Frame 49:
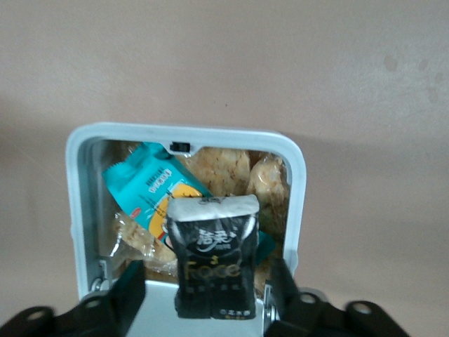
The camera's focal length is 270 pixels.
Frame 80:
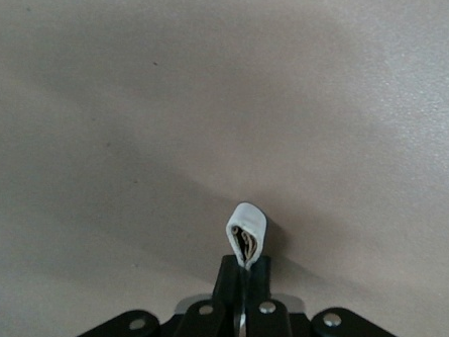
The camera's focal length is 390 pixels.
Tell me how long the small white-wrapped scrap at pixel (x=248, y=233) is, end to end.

~24 mm

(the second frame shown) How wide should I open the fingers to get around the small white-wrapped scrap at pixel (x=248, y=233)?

~15 mm

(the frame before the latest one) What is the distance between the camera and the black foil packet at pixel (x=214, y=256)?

~150 mm

